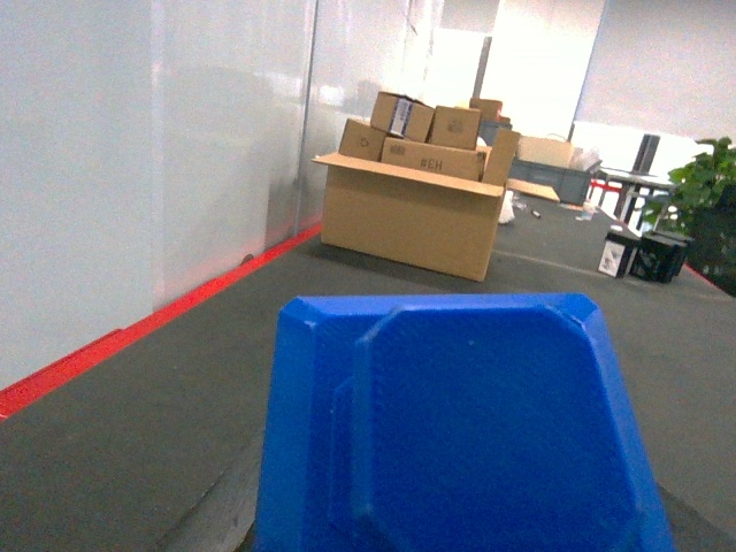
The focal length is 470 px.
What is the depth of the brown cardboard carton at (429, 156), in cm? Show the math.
Actual span ≈ 26.3 cm
Edge pixels: (383, 147), (483, 167)
Span in pixels = √((483 - 383)² + (167 - 147)²) = 102 px
Depth = focal length · actual span / span in pixels = 470 · 26.3 / 102 = 121.2 cm
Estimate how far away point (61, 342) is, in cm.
62.8
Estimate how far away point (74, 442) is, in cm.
49.8
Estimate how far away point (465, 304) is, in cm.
6.4
